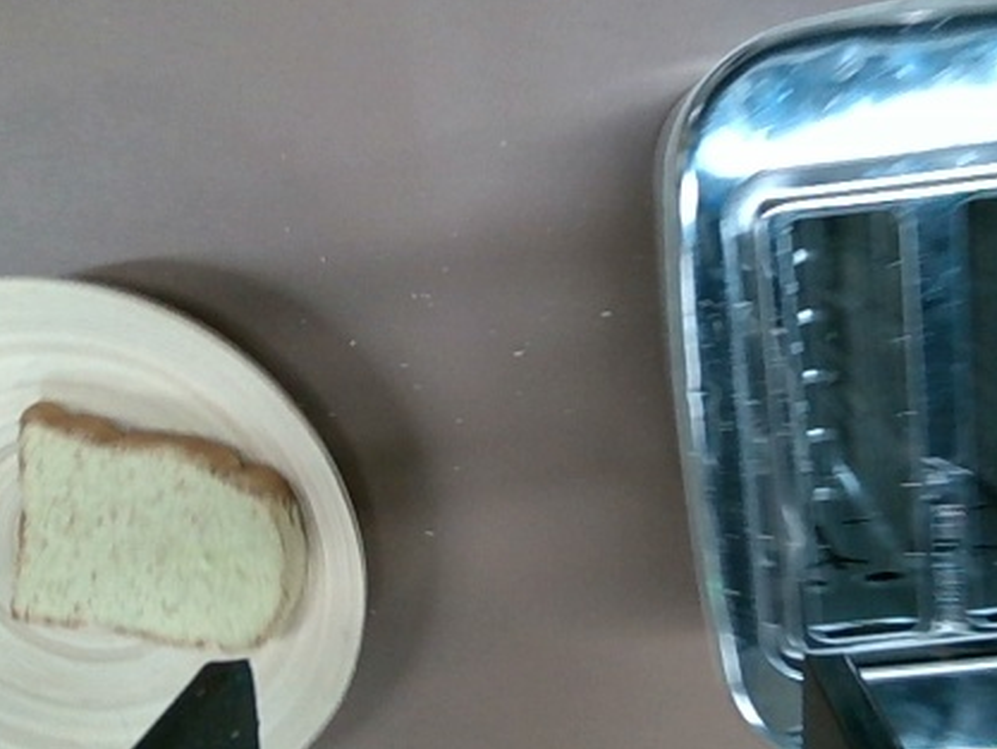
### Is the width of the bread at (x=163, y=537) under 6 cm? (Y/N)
N.

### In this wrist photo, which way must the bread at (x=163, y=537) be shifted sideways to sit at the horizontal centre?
Right.

